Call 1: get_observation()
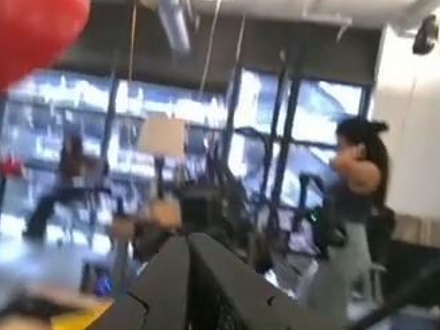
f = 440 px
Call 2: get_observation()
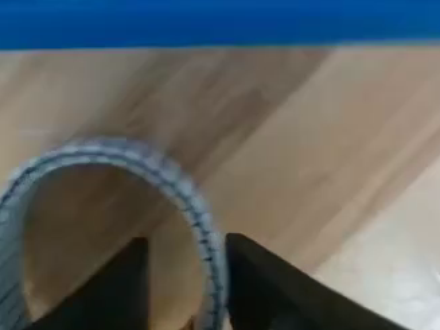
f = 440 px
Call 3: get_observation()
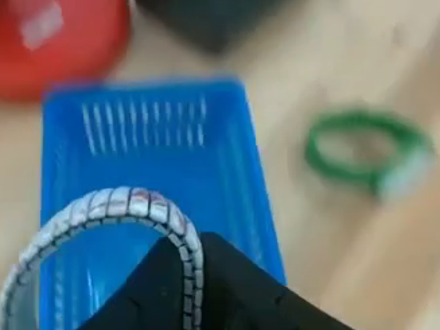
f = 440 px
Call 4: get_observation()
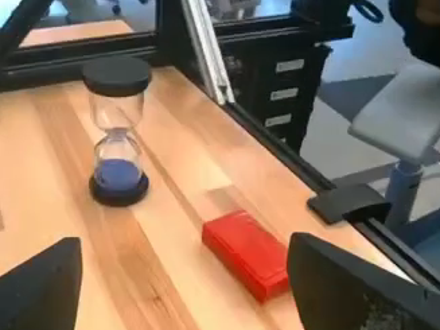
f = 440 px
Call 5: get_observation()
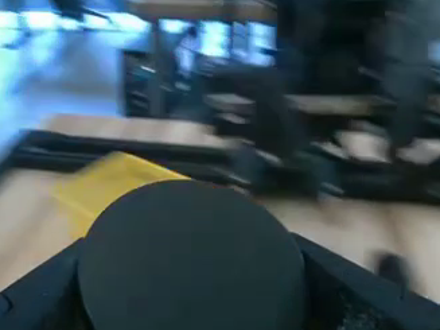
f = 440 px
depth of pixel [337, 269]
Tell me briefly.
Roughly 0.09 m from the viewpoint.
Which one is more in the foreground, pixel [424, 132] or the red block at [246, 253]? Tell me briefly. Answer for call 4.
The red block at [246, 253], I think.
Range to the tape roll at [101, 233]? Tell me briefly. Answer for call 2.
Maybe 0.11 m.
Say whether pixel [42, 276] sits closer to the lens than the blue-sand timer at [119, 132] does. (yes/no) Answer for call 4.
Yes.
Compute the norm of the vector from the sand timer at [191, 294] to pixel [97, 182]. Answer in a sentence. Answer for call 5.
I'd say 0.43 m.
